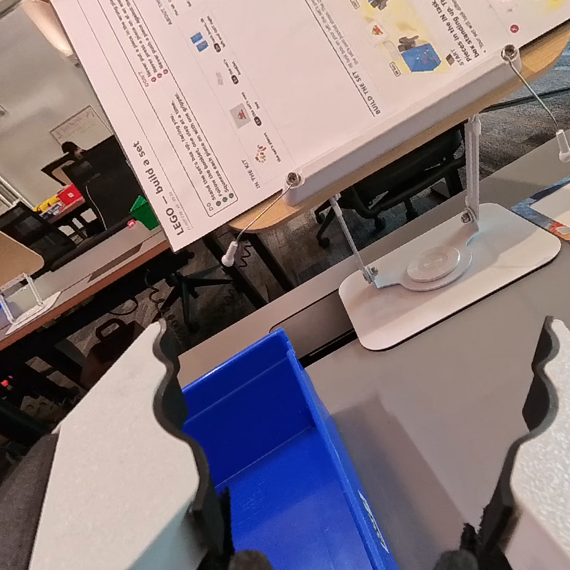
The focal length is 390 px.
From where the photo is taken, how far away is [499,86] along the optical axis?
0.322 m

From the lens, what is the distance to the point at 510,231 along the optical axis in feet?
1.370

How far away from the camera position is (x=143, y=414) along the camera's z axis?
0.090 metres

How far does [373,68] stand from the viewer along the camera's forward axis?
1.157ft

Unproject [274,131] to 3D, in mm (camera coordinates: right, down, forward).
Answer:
(-3, -124, 367)

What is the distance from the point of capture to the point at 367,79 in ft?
1.155

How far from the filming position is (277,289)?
2.453 metres

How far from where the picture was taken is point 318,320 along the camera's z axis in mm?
491

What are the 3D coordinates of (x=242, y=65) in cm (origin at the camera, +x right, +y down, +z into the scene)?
(-3.0, -18.3, 39.0)

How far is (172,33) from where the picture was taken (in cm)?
41.8

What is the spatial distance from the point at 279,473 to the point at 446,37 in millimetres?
391

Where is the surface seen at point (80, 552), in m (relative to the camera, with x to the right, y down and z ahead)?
(-0.031, 0.042, 0.061)

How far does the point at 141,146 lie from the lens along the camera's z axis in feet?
1.327
